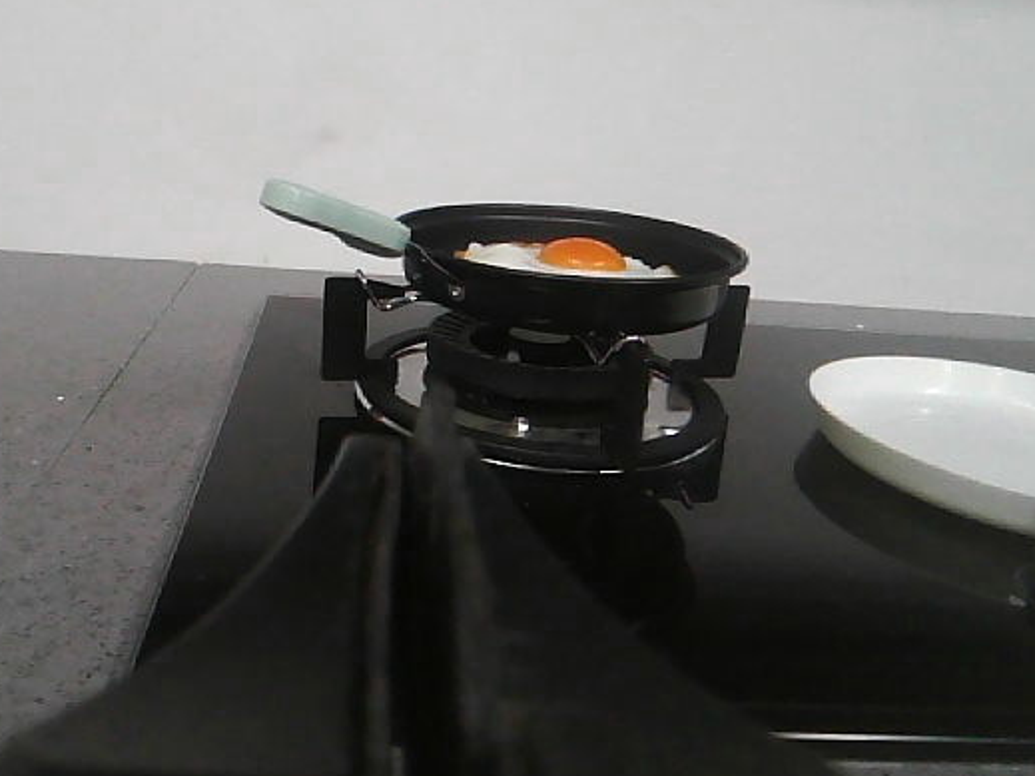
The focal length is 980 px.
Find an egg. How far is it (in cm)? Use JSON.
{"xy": [569, 256], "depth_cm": 47.4}
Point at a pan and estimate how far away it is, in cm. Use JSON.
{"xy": [525, 298], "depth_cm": 39.2}
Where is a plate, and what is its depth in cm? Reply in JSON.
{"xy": [956, 431], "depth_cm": 49.0}
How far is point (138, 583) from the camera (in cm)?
31.6
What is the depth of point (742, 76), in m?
0.730
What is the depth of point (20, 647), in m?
0.281
